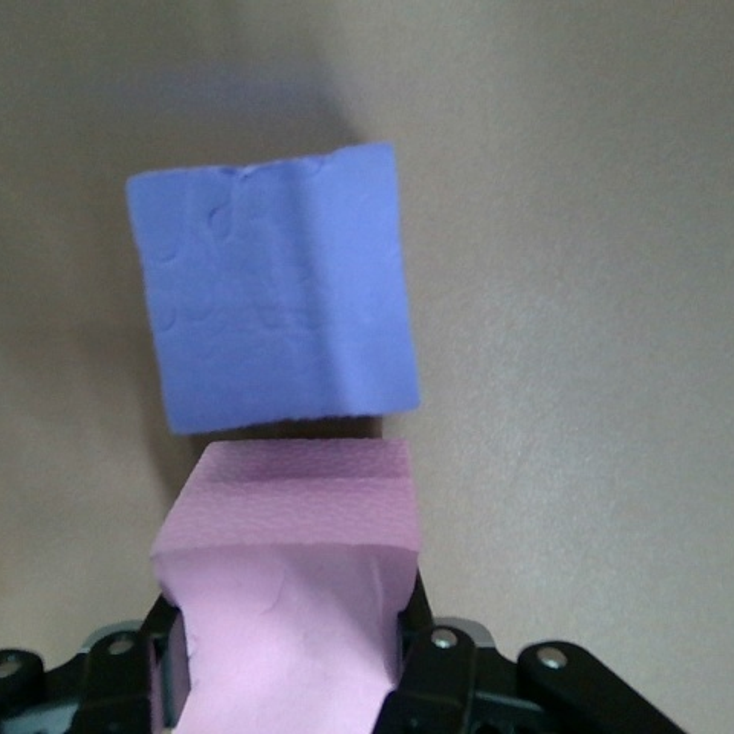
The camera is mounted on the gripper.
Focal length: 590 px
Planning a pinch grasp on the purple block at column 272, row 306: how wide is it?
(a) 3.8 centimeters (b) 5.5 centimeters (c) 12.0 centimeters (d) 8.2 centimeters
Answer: (b) 5.5 centimeters
